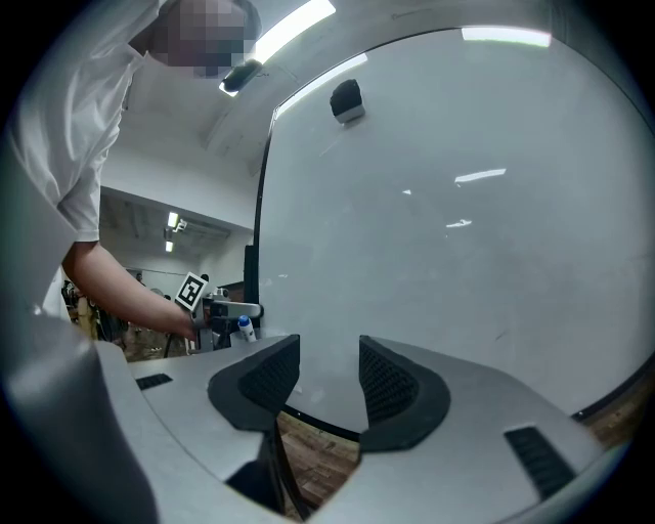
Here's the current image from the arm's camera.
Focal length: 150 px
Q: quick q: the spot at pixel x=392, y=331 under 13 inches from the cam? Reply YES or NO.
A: YES
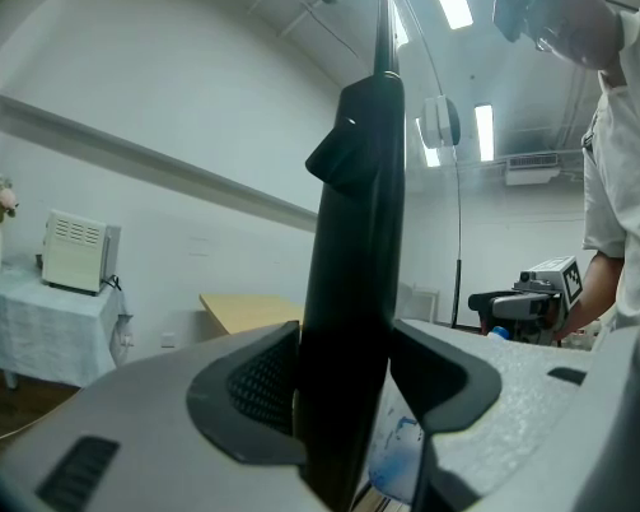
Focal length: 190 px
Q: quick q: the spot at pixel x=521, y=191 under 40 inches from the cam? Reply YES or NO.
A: NO
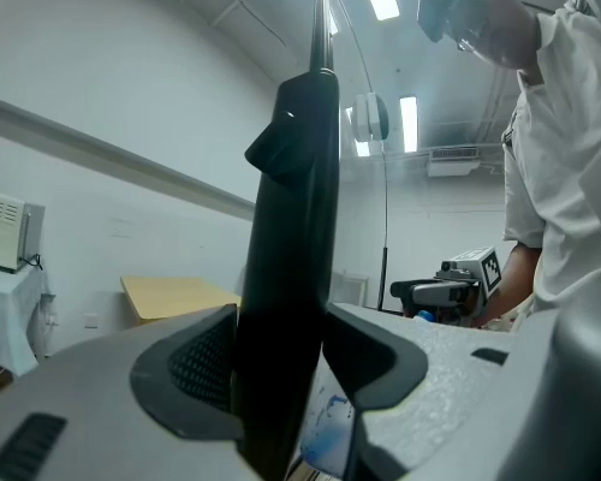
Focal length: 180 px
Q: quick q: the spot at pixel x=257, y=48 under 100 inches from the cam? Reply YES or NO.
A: YES
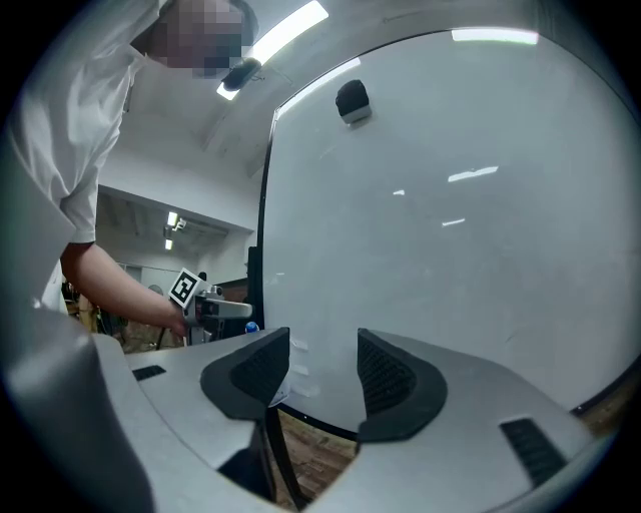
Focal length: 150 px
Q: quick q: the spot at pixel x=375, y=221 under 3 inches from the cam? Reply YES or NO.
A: NO
